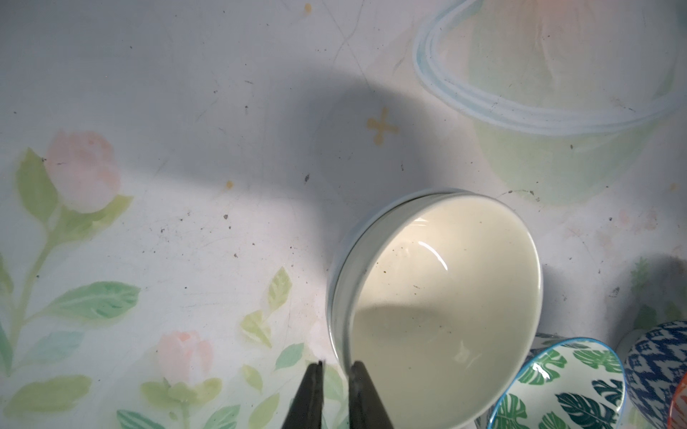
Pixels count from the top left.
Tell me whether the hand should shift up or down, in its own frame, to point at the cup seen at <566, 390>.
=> down
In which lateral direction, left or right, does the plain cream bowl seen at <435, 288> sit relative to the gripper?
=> right
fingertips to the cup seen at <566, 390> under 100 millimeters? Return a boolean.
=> false
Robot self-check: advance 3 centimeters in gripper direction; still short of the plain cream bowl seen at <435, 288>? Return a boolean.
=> true
